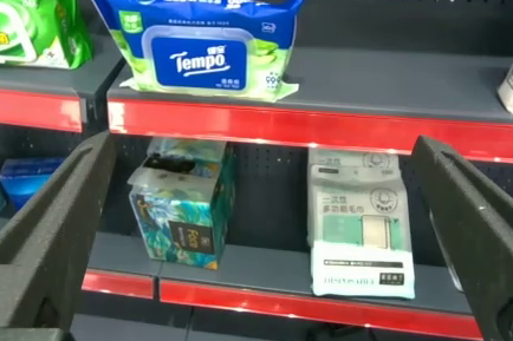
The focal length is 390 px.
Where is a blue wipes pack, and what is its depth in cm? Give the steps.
Location: (205, 45)
Edges: (115, 41), (291, 48)
Apparent span = √((291 - 115)² + (48 - 41)²) = 176 px
Real span ≈ 18.1 cm
Distance = focal length × real span / apparent span = 390 × 18.1 / 176 = 40.1 cm
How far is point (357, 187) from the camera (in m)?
0.716
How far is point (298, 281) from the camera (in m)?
0.687
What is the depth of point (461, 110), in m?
0.409
